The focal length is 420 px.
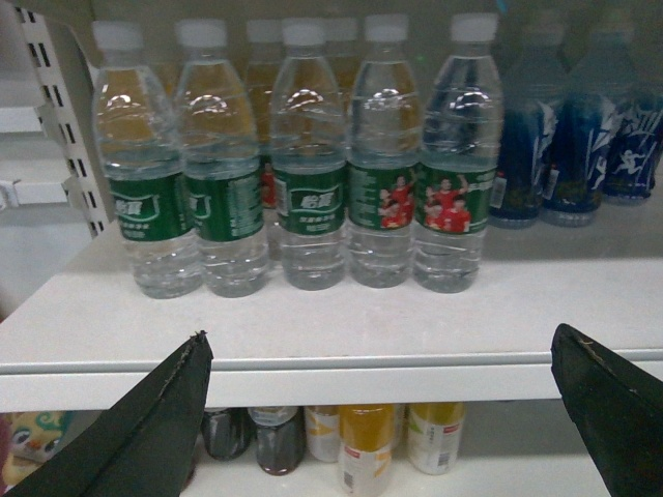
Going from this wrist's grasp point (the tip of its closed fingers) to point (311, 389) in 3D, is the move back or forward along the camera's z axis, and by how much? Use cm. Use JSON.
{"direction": "forward", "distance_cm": 21.9}

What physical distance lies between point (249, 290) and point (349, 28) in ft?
0.810

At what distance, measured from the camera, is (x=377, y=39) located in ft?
1.016

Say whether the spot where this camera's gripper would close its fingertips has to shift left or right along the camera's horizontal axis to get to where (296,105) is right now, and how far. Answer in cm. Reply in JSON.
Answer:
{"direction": "left", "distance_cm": 4.3}

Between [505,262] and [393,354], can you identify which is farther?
[505,262]

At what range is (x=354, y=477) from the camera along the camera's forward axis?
0.486 metres

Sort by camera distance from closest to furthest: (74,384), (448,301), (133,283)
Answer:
(74,384), (448,301), (133,283)

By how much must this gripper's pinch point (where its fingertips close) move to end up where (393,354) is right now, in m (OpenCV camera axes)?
(0.031, 0.050, 0.219)

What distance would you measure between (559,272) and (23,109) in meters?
0.659

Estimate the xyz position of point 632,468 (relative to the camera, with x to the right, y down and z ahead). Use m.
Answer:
(0.054, 0.039, 0.077)

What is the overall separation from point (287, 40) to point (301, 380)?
25.5cm

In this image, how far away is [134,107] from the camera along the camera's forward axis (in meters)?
0.310

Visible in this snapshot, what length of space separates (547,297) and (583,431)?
32.0cm

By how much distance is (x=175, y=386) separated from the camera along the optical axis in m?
0.080

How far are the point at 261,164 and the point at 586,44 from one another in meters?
0.370

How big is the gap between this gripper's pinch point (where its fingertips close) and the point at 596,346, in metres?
0.048

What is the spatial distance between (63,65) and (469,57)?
513mm

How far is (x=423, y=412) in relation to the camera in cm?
49.3

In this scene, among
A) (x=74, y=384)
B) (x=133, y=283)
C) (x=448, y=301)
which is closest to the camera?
(x=74, y=384)

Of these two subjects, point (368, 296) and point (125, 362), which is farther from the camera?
point (368, 296)

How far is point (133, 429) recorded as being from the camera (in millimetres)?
69

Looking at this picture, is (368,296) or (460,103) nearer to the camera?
(460,103)

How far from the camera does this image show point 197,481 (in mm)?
533

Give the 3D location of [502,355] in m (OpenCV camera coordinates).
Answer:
(0.124, 0.074, 0.318)

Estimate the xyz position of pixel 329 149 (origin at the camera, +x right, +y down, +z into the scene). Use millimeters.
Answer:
(-9, -90, 338)

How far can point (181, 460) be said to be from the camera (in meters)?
0.085

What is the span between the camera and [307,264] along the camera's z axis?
0.386 m
